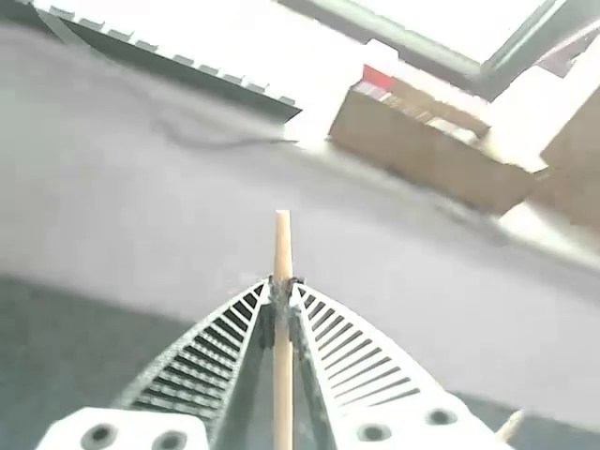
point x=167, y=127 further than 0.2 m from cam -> Yes
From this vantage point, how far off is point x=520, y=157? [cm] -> 38.2
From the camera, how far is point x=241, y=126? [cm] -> 34.4
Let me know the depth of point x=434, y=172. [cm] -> 36.9
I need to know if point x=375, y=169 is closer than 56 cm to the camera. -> Yes
